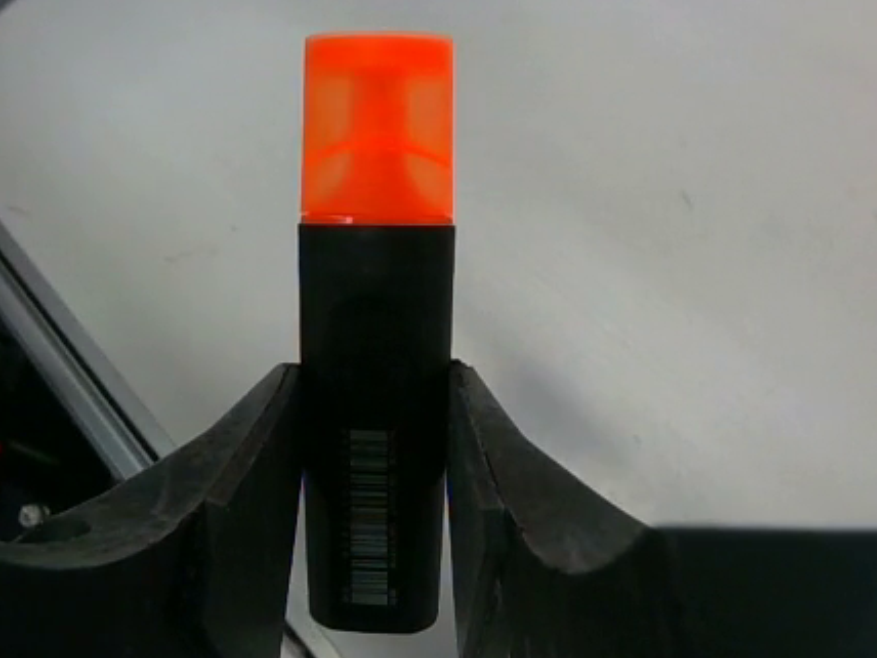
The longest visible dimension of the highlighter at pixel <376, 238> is 10.6 centimeters.
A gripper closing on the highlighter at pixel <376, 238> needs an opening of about 2.6 centimeters.
